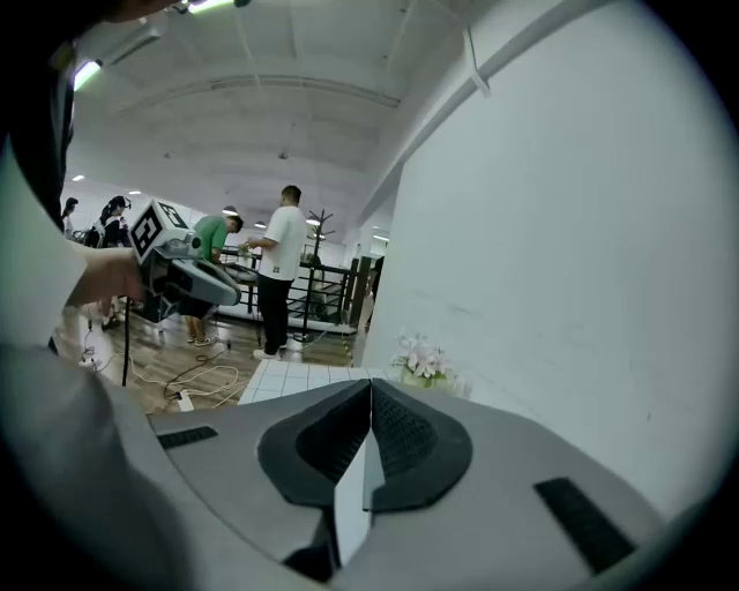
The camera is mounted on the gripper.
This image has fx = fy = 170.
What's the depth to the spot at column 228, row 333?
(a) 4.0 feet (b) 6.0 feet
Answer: b
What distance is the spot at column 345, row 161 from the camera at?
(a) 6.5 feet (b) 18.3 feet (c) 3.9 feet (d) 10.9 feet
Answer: d
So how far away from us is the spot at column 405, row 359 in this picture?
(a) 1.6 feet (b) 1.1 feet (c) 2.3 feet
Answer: a
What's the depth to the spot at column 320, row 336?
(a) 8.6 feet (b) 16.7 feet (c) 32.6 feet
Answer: a
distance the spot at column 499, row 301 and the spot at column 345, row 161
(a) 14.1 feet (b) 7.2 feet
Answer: a
